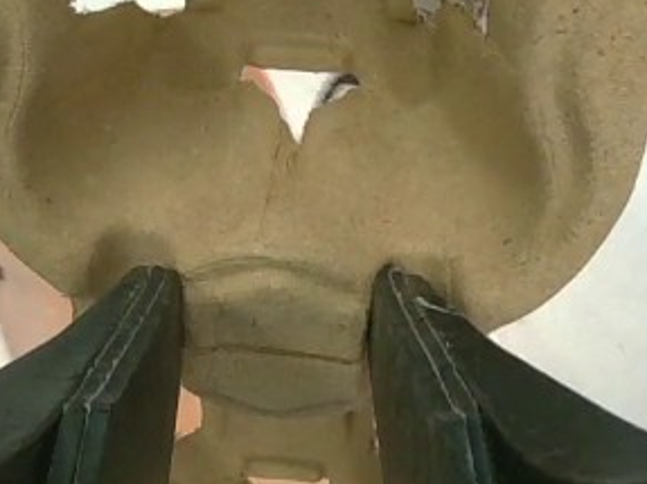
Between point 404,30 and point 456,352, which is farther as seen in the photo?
point 404,30

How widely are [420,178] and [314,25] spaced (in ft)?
0.114

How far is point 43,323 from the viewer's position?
56.7 centimetres

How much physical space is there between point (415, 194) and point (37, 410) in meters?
0.084

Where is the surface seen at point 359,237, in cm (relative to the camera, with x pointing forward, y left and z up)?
(14.8, -0.6, 0.1)

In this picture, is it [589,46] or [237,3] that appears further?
[237,3]

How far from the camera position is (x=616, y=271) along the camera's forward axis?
1.814ft

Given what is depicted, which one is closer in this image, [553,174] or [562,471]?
[562,471]

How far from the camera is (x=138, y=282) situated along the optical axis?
0.131m

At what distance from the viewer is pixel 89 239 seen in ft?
0.482

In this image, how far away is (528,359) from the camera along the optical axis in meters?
0.546

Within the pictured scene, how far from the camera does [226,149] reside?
159 mm

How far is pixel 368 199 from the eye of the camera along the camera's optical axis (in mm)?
152

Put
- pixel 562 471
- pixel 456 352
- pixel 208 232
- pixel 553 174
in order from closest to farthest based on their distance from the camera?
1. pixel 562 471
2. pixel 456 352
3. pixel 553 174
4. pixel 208 232

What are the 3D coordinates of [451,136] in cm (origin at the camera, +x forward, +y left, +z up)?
(15.5, -2.2, 1.9)

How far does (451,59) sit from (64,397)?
0.305 feet

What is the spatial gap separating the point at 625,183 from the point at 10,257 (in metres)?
0.516

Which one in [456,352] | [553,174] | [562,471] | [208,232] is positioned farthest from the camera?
[208,232]

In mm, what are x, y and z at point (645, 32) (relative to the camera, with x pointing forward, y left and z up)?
(114, -42, 27)

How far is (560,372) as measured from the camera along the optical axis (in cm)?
54.2

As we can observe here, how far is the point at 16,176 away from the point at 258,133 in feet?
0.144

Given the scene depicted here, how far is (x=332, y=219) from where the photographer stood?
150 mm

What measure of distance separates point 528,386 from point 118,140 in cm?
9.0
